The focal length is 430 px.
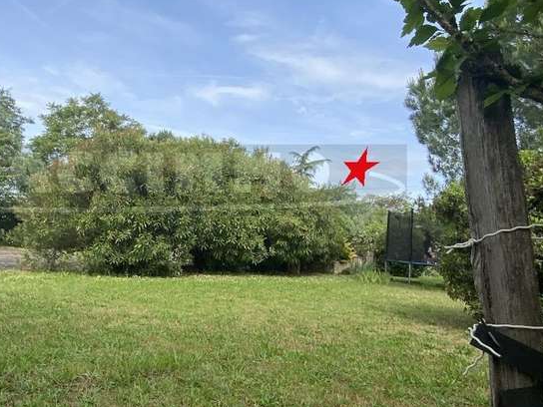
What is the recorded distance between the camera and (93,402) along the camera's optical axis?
2.49m

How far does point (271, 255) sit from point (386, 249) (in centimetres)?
293

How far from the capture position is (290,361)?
367 centimetres

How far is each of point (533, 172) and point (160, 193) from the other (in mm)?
7029

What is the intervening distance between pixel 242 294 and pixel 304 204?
16.3 feet

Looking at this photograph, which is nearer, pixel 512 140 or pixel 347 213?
pixel 512 140

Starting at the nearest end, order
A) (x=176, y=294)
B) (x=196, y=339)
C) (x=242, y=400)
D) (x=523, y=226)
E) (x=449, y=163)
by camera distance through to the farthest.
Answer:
(x=523, y=226)
(x=242, y=400)
(x=196, y=339)
(x=176, y=294)
(x=449, y=163)

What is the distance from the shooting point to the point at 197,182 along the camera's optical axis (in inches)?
393

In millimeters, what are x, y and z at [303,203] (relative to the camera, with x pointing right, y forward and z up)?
(729, 11794, 22)

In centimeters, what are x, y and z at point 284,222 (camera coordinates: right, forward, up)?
(22, 1126, -47)

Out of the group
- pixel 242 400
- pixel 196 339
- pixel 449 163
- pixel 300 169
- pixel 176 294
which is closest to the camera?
pixel 242 400

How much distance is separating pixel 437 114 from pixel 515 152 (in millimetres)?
13040

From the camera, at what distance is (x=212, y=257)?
10.9 metres

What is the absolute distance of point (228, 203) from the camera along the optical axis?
10.5 m

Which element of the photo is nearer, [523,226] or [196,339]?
[523,226]

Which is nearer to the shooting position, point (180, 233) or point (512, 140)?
point (512, 140)

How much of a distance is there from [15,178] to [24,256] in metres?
7.25

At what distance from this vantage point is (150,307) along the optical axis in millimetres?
5525

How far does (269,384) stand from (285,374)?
0.92 ft

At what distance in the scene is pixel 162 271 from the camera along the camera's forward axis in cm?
967

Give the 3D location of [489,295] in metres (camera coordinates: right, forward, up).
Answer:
(0.48, 1.10, -0.21)

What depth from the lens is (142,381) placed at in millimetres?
2913

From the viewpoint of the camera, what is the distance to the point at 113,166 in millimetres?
9256
